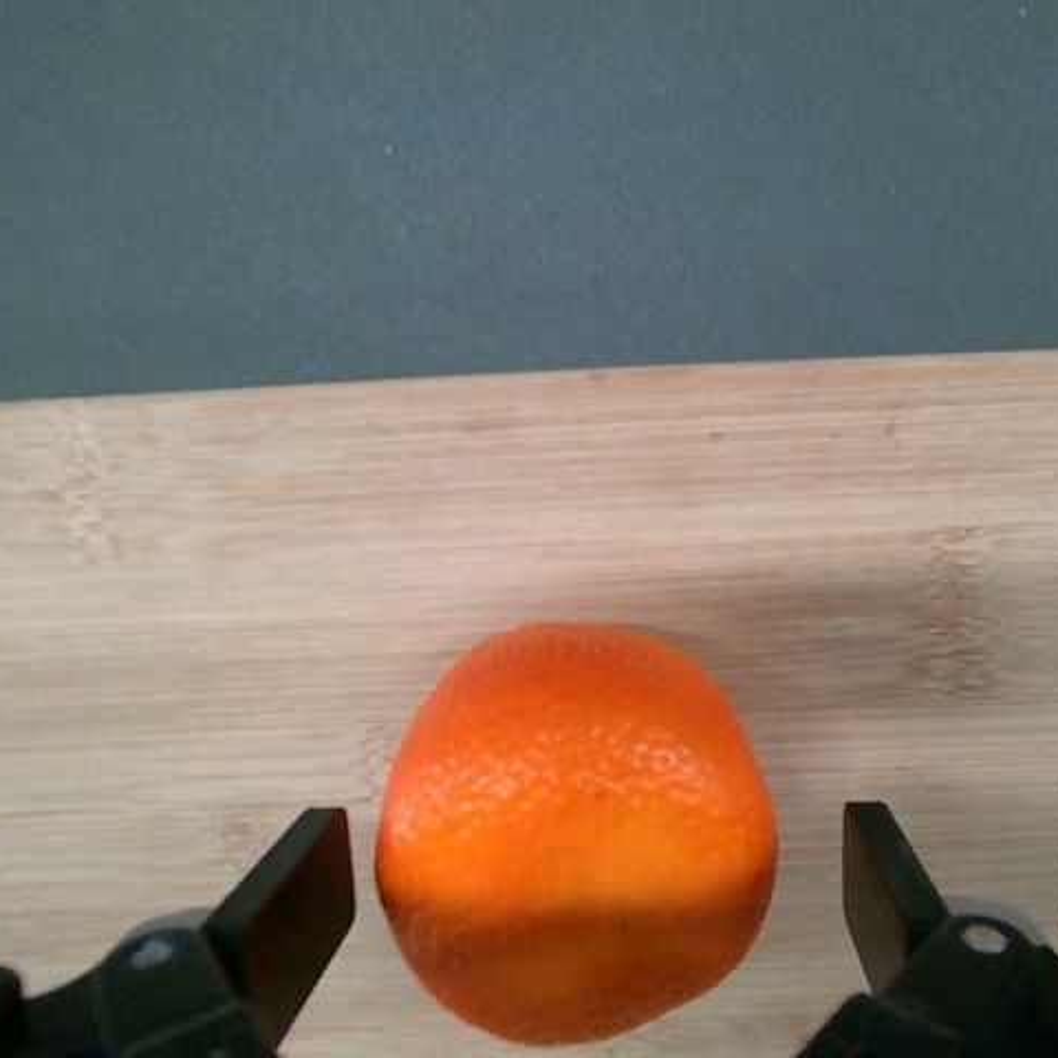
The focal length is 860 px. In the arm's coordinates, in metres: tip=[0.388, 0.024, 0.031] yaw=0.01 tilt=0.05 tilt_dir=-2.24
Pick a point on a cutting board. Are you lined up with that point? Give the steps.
Cutting board: at (940, 567)
Where the gripper would land: (601, 861)
Gap right in the picture ≈ 0.071 m
Gap up in the picture ≈ 0.052 m
Picture right, in the arm's axes = (cos(yaw), sin(yaw)) = (cos(0.01), sin(0.01)) = (1.000, 0.010)
Picture up, in the arm's axes = (-sin(yaw), cos(yaw)) = (-0.010, 1.000)
Move = gap right * picture right + gap up * picture up = 0.071 * (1.000, 0.010) + 0.052 * (-0.010, 1.000) = (0.070, 0.053) m
Goal = tip + move = (0.388, 0.024) + (0.070, 0.053) = (0.458, 0.077) m
Distance to move = sqrt(0.070^2 + 0.053^2) = 0.088 m
Lined up (within 0.02 m)? 0.088 >= 0.02, so no
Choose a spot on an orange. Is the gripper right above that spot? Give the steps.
Orange: at (576, 854)
Where the gripper would land: (601, 861)
Gap right in the picture ≈ 0.000 m
Gap up in the picture ≈ 0.022 m
Picture right, in the arm's axes = (cos(yaw), sin(yaw)) = (cos(0.01), sin(0.01)) = (1.000, 0.010)
Picture up, in the arm's axes = (-sin(yaw), cos(yaw)) = (-0.010, 1.000)
Move = gap right * picture right + gap up * picture up = 0.000 * (1.000, 0.010) + 0.022 * (-0.010, 1.000) = (0.000, 0.022) m
Goal = tip + move = (0.388, 0.024) + (0.000, 0.022) = (0.388, 0.046) m
Distance to move = sqrt(0.000^2 + 0.022^2) = 0.022 m
Lined up (within 0.02 m)? 0.022 >= 0.02, so no
